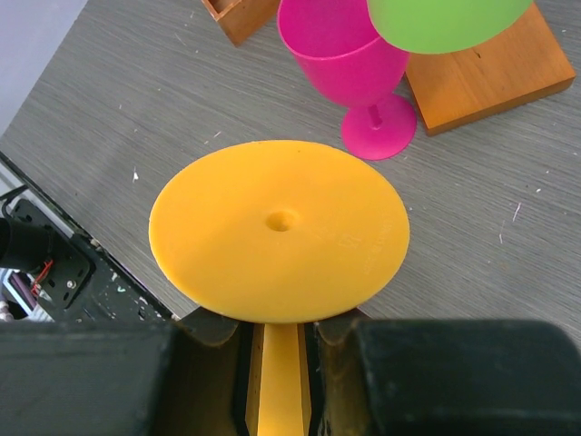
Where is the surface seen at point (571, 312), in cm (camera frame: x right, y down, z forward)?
(21.9, 6.9, 27.1)

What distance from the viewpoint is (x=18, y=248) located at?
43.4cm

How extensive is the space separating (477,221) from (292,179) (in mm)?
255

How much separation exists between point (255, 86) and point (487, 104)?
0.833 ft

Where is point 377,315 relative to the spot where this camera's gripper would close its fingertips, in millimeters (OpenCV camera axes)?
(85, 67, 172)

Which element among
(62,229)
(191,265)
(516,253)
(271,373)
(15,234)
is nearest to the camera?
(191,265)

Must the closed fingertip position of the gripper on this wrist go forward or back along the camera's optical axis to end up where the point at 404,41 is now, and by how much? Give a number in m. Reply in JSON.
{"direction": "forward", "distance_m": 0.026}

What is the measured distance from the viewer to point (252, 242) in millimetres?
98

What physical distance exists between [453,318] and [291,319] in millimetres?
265

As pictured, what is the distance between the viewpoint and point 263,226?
0.102m

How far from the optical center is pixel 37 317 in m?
0.471

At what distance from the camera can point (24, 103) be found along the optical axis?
1.984 feet

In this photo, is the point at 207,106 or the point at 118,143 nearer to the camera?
the point at 207,106

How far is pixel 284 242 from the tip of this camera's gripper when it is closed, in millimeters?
53

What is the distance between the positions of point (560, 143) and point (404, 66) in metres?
0.167

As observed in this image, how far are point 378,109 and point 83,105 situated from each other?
451 mm

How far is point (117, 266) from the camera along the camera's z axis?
0.446 meters

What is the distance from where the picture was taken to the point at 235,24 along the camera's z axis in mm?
429

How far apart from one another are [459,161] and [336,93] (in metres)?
0.150

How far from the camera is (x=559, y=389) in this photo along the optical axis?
0.030 m

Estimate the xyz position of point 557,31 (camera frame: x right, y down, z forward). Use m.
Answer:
(0.248, -0.174, 0.322)

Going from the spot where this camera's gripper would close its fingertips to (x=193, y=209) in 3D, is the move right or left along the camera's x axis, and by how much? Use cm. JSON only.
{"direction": "left", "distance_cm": 2.5}

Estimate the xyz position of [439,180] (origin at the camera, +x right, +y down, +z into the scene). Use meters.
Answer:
(0.143, -0.039, 0.329)

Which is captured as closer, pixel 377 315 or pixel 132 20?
pixel 377 315

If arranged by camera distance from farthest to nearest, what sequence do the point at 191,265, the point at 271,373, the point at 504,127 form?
the point at 504,127, the point at 271,373, the point at 191,265

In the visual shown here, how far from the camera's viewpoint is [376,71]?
0.738 ft

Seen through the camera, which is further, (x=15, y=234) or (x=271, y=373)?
(x=15, y=234)
